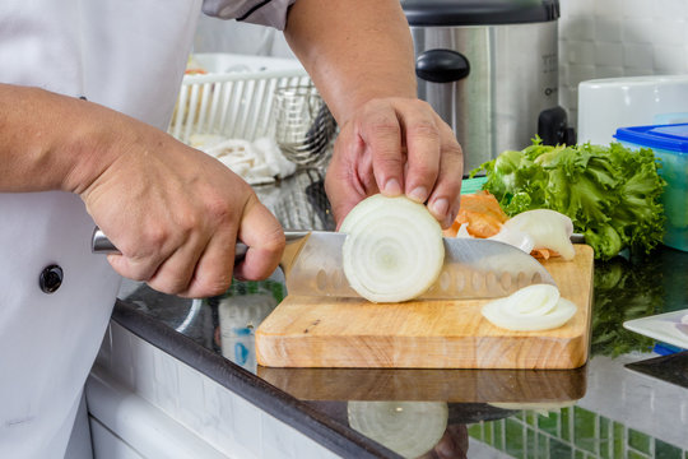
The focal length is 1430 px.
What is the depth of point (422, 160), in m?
1.004
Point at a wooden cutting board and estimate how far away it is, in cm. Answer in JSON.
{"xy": [424, 332], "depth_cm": 95.0}
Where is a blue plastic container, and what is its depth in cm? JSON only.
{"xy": [669, 171], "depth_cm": 118.3}
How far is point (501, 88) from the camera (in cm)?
154.8
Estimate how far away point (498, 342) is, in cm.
93.5
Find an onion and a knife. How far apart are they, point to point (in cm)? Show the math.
Onion: at (391, 249), depth ~ 99.3 cm
Knife: at (451, 282), depth ~ 100.8 cm
Offset in the image plane ~ 4.9 cm
Depth offset = 100.8 - 99.3 = 1.5 cm
Distance = sqrt(offset in the image plane**2 + depth offset**2) = sqrt(4.9**2 + 1.5**2) = 5.1 cm
